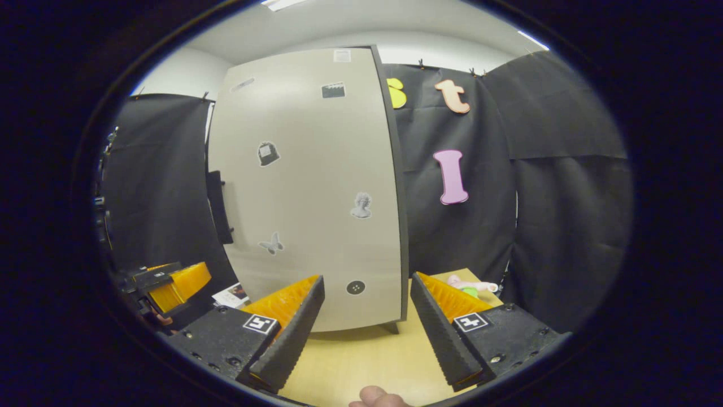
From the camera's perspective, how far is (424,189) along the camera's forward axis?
0.812 meters

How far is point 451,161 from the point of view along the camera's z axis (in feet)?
2.555

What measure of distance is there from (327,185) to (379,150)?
0.106 meters

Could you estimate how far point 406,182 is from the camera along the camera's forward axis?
0.819 m

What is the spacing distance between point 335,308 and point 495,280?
3.493 feet

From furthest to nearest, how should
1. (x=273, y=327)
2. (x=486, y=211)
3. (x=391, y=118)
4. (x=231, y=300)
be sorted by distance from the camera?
(x=486, y=211), (x=231, y=300), (x=391, y=118), (x=273, y=327)

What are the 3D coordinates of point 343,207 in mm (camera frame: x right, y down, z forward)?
(-30, -2, 290)

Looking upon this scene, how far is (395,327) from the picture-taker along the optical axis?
1.545ft

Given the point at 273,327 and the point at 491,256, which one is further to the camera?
the point at 491,256

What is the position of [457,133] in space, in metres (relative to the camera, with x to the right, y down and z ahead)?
(0.486, -0.435, 0.757)

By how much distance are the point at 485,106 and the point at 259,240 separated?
123.3cm

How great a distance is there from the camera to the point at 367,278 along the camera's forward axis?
1.065ft

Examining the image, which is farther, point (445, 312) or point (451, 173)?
point (451, 173)

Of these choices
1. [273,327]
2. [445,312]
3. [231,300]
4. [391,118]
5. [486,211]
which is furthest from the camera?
[486,211]

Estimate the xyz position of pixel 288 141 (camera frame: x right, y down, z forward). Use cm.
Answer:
(-11.4, -11.8, 24.8)

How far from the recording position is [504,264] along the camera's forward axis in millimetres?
803

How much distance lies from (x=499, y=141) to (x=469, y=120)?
0.709 ft

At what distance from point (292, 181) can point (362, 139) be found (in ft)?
0.438

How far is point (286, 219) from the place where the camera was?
10.86 inches

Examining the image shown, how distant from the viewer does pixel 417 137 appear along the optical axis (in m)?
0.790

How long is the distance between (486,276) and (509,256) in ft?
0.661

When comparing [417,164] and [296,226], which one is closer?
[296,226]

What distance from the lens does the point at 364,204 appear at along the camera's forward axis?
0.295 meters
